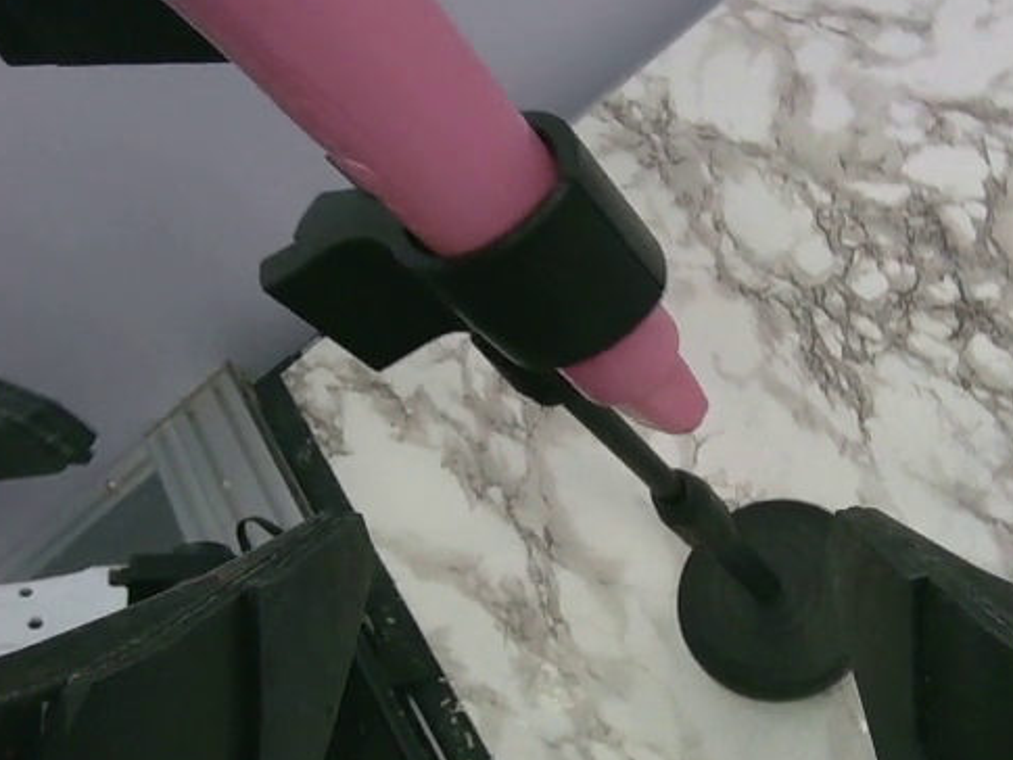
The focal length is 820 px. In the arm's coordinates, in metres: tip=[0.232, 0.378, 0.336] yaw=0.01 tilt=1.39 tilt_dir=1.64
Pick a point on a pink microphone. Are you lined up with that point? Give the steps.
Pink microphone: at (312, 1)
Going straight down, the gripper lands at: (817, 751)
Error right in the picture ≈ -0.021 m
Error up in the picture ≈ 0.064 m
Picture right, in the arm's axes = (cos(yaw), sin(yaw)) = (cos(0.01), sin(0.01)) = (1.000, 0.010)
Picture up, in the arm's axes = (-sin(yaw), cos(yaw)) = (-0.010, 1.000)
Move = error right × picture right + error up × picture up = -0.021 × (1.000, 0.010) + 0.064 × (-0.010, 1.000) = (-0.022, 0.064) m
New position = tip + move = (0.232, 0.378) + (-0.022, 0.064) = (0.210, 0.442) m
Length of the move = √((-0.022)² + 0.064²) = 0.068 m
Lined up (within 0.02 m)? 0.068 ≥ 0.02, so no
